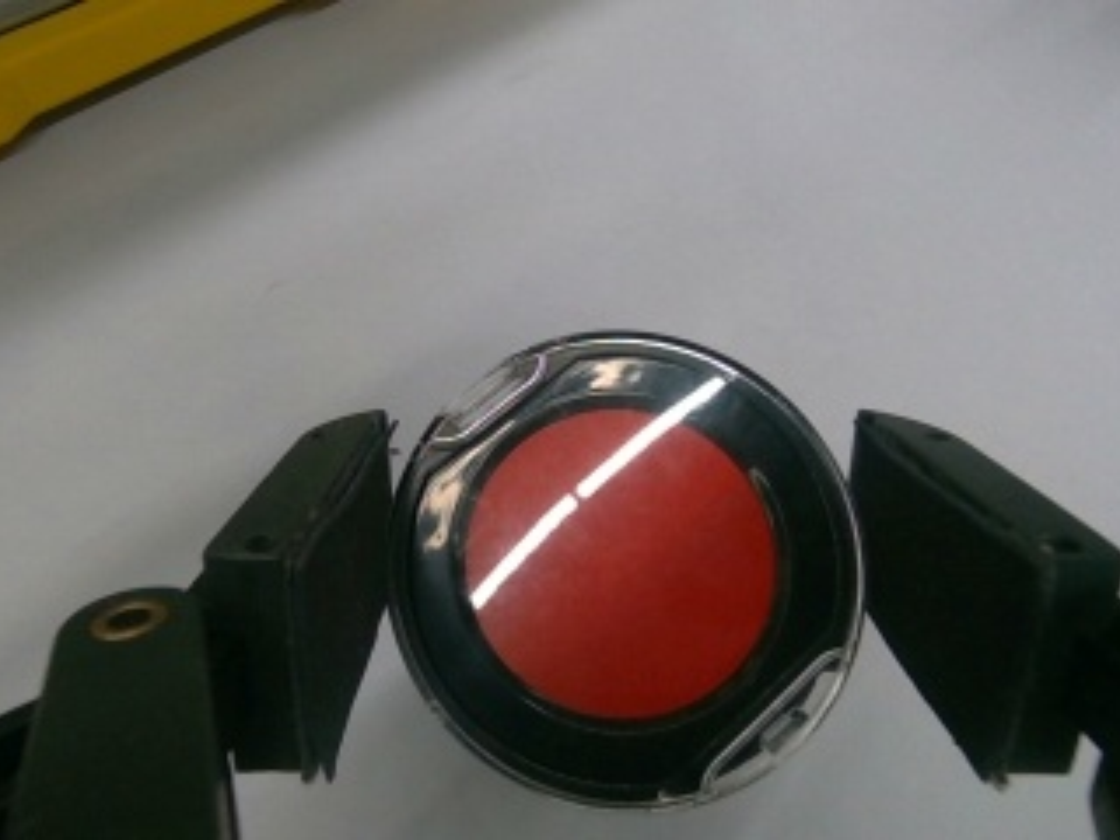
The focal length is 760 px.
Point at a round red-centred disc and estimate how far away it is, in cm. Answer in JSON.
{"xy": [624, 568], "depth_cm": 8.4}
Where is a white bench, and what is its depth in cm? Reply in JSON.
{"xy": [883, 211], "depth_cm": 20.7}
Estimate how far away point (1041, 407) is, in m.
0.180
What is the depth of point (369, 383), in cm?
17.8
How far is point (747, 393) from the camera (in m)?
0.091
